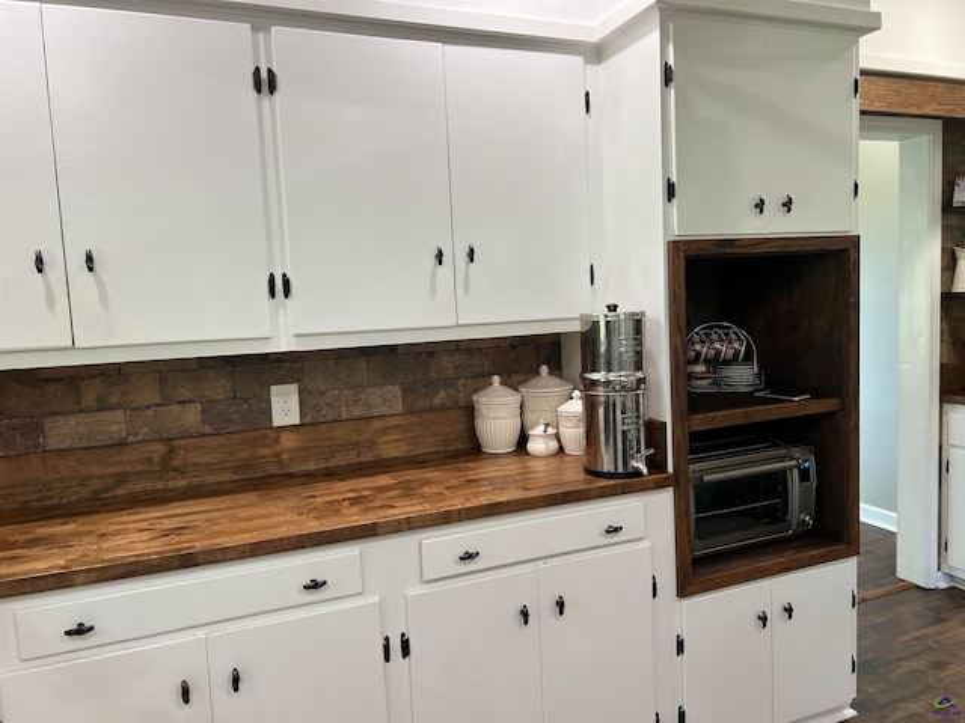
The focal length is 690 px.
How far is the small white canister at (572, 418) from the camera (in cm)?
230.3
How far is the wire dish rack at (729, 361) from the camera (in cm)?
254.5
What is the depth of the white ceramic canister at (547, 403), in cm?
241.0
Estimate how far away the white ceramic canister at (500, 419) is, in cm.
236.9
